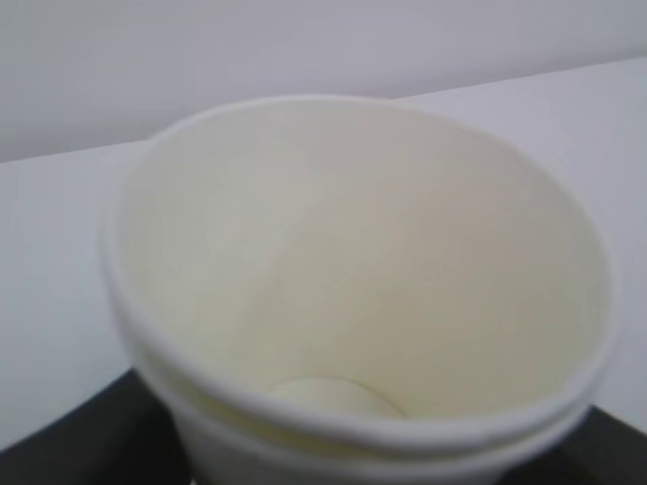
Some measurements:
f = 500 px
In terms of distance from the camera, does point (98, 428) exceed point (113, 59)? no
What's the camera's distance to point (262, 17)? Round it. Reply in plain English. Estimated at 11 in.
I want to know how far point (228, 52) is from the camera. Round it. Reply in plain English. About 11 in from the camera.
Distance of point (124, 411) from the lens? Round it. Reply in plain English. About 3 in.
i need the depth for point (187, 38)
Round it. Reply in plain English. Looks like 11 in.
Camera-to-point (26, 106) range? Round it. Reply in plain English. Approximately 10 in.
